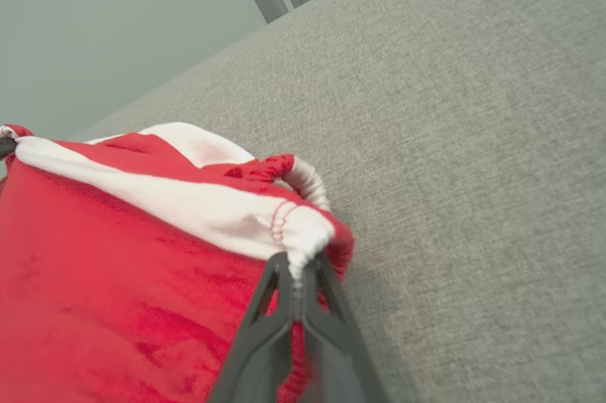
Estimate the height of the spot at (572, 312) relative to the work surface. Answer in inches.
about 0.0 in
